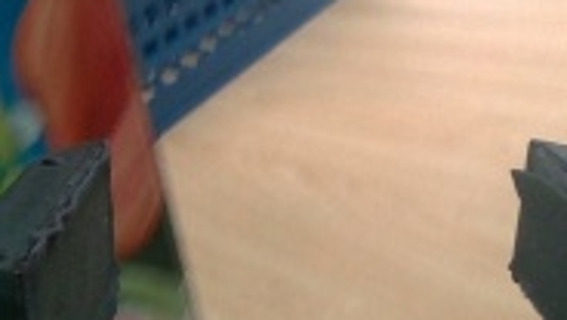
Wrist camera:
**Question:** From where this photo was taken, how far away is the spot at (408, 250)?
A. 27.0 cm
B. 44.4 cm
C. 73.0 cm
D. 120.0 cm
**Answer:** A. 27.0 cm

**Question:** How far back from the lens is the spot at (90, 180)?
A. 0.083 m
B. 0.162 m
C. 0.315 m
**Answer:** A. 0.083 m

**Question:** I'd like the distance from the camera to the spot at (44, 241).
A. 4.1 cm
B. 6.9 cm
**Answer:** B. 6.9 cm

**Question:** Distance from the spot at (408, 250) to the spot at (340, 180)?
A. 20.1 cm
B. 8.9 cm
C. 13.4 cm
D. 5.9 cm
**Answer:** D. 5.9 cm

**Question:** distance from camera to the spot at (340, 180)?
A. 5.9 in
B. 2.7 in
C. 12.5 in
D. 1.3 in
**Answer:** C. 12.5 in

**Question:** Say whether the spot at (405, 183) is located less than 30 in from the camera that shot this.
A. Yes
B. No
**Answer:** A. Yes

